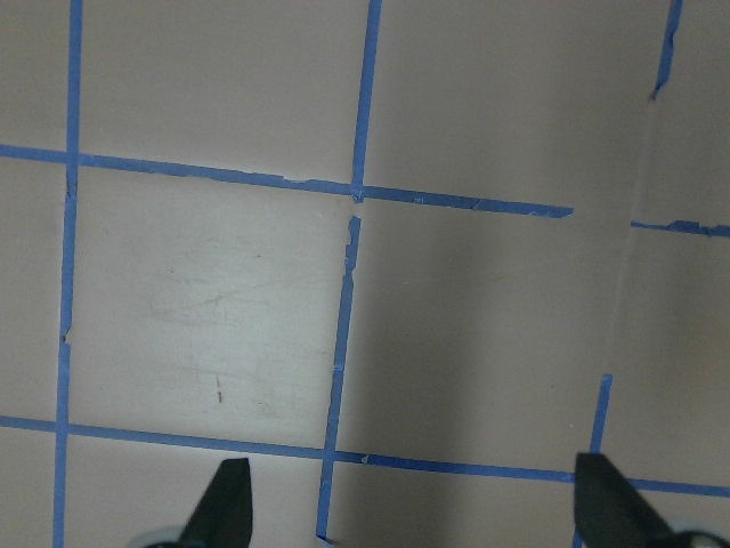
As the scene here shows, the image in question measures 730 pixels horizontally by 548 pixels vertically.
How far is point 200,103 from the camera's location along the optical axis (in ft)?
1.43

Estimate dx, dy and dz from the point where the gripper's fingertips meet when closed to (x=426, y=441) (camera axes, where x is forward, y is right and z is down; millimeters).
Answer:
(321, 40, 93)

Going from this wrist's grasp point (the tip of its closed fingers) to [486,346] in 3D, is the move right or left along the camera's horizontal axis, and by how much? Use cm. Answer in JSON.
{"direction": "right", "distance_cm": 9.2}

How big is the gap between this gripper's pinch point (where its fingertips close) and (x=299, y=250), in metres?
0.31

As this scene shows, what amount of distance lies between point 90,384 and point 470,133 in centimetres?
39.6

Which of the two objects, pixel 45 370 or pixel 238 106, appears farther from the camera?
pixel 45 370

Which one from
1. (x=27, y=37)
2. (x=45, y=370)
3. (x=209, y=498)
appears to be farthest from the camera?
(x=45, y=370)

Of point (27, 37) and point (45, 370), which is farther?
point (45, 370)

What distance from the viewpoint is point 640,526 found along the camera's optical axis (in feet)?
0.36

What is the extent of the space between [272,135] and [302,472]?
30.0 cm

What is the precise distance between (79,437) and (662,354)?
0.53m

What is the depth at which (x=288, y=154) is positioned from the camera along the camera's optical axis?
1.449 feet

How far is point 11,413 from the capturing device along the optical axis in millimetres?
471

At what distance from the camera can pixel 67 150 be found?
43.8 centimetres

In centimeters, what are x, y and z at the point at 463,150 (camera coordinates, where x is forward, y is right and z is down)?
(44.3, 8.0, -10.5)

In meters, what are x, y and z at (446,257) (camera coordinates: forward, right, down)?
(0.456, 0.068, -0.016)

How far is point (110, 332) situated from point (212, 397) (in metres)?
0.10

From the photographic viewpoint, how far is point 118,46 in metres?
0.43

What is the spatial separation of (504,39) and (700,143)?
0.19 meters

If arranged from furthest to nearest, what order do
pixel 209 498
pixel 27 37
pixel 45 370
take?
pixel 45 370, pixel 27 37, pixel 209 498

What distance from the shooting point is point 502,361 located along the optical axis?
0.47 m

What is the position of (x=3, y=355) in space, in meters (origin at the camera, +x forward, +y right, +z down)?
(0.463, -0.320, 0.070)

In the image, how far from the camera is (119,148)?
439mm

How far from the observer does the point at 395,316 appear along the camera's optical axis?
46.3cm

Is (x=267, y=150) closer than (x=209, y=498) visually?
No

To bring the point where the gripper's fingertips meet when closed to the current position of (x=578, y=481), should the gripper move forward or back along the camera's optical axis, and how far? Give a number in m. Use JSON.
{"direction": "back", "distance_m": 0.018}

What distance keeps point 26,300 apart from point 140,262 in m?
0.11
